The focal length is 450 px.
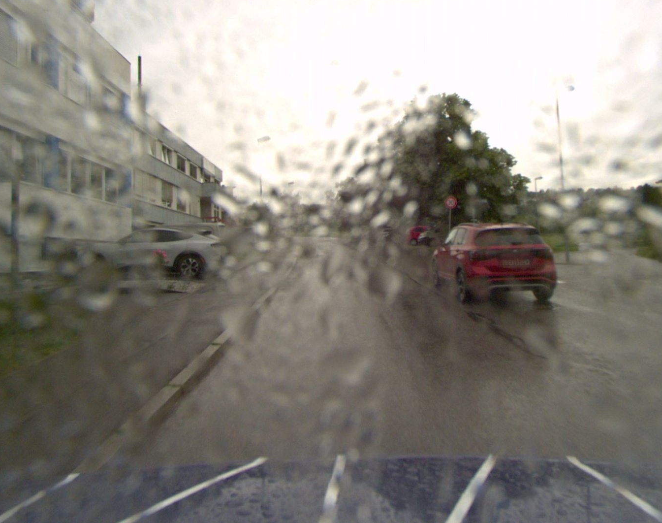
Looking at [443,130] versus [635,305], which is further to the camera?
[443,130]

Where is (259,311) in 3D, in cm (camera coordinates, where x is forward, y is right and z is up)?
(900, -139, -96)

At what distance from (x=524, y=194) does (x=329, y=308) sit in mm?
19949

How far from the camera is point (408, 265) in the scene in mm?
19002

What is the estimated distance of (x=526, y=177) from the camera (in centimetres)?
2542

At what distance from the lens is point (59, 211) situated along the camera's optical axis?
565 inches

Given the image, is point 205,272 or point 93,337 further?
point 205,272

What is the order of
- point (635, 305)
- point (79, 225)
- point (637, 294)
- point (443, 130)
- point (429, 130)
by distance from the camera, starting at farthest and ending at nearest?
point (443, 130)
point (429, 130)
point (79, 225)
point (637, 294)
point (635, 305)

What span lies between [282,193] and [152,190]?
36000mm

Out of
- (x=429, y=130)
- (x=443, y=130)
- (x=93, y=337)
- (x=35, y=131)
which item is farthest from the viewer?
(x=443, y=130)

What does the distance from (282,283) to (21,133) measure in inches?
340

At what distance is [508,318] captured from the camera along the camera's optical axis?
7672mm

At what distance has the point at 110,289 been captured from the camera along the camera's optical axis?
11999mm

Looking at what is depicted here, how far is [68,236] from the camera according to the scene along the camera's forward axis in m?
14.9

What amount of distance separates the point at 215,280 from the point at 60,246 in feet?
16.6

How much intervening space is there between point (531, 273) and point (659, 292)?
492 cm

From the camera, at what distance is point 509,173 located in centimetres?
2449

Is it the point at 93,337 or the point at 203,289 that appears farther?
the point at 203,289

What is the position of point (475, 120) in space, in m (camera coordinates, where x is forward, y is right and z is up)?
(27.35, 9.14, 8.84)

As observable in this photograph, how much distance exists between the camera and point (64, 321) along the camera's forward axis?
8245 mm

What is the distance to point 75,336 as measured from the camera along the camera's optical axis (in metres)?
6.52

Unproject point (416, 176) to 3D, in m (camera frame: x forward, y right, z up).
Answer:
(25.76, 5.05, 5.02)

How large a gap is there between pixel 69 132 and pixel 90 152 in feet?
4.46
